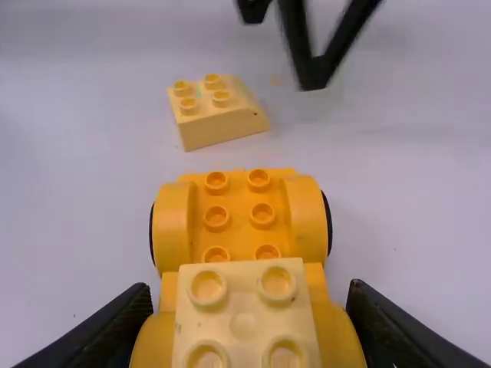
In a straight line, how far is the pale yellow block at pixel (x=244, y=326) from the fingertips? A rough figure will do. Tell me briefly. Something like 1 inch.
